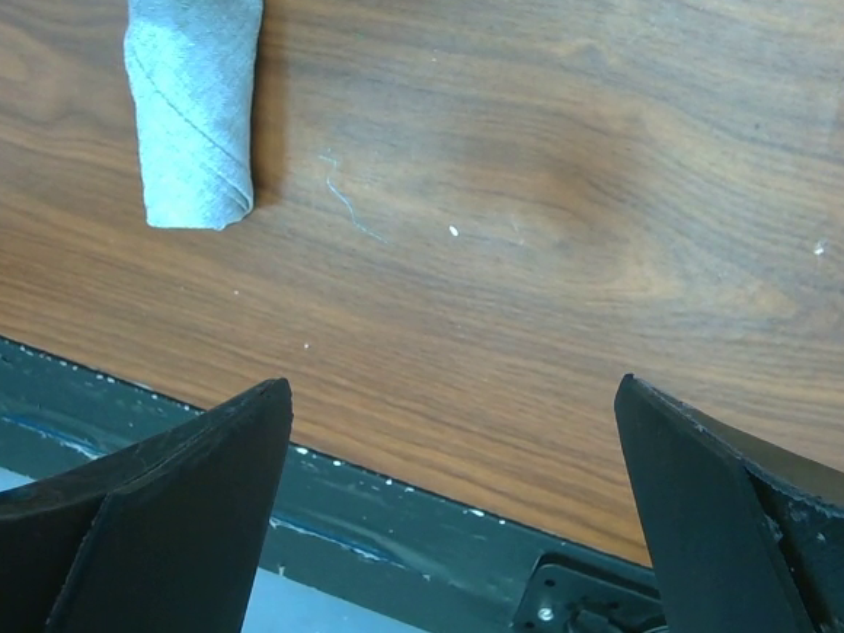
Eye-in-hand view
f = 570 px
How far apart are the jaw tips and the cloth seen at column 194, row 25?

19.4 centimeters.

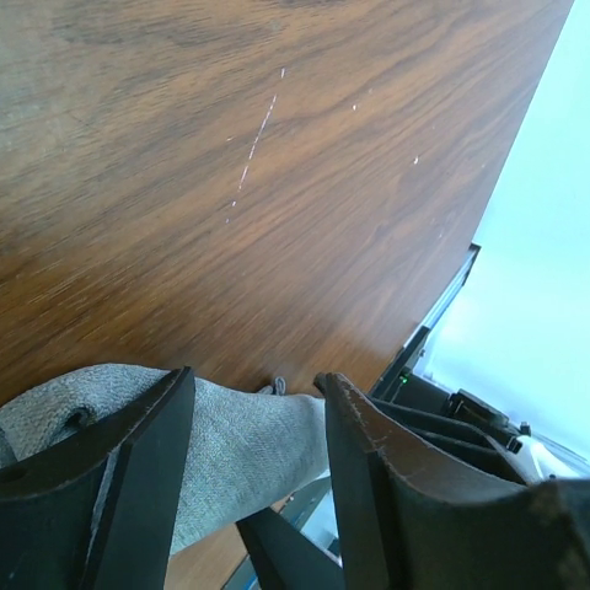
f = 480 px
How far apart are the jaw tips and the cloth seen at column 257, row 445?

3.5 centimeters.

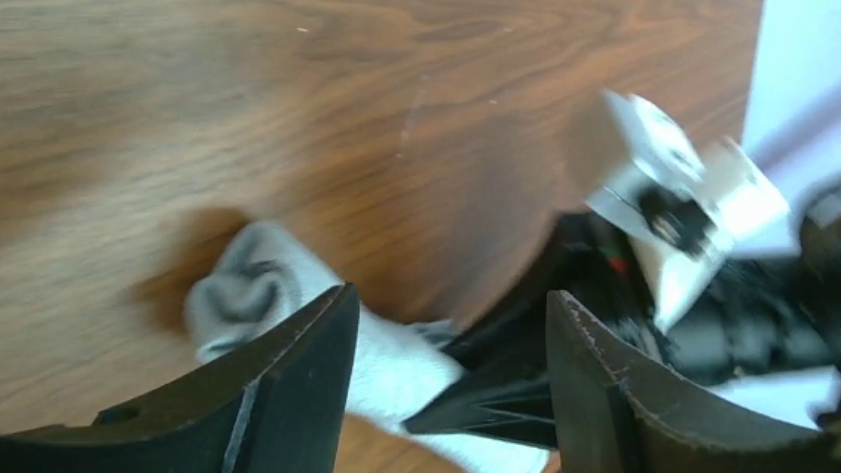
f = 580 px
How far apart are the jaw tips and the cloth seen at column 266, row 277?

8.3 centimeters.

